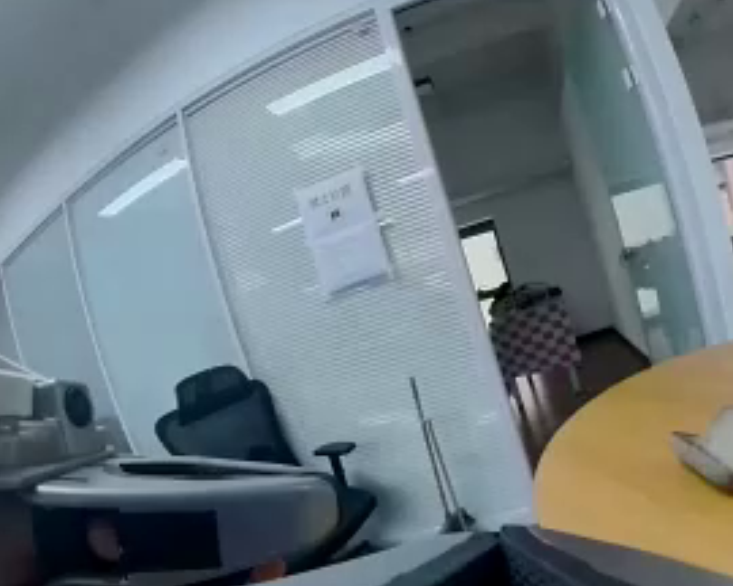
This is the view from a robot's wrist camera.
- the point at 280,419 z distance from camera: 195.9 centimeters
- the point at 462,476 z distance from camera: 163.8 centimeters
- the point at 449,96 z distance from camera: 429.8 centimeters
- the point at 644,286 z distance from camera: 189.6 centimeters
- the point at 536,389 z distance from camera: 322.9 centimeters
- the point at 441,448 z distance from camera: 166.8 centimeters
